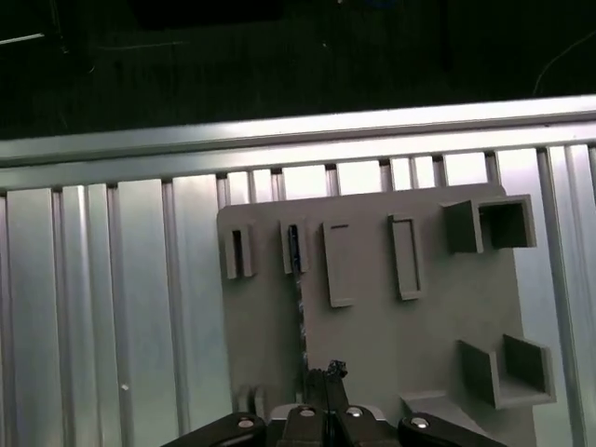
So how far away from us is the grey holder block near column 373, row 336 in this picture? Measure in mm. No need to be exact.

256mm

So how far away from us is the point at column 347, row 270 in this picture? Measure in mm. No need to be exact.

249mm

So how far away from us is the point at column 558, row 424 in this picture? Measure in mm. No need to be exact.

262mm

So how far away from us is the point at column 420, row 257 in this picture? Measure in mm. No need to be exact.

248mm

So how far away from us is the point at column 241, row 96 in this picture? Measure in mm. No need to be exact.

1085mm

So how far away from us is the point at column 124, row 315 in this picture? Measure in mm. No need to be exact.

260mm

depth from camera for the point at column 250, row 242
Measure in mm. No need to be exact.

243mm

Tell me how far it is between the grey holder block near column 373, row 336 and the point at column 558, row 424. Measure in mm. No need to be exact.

149mm

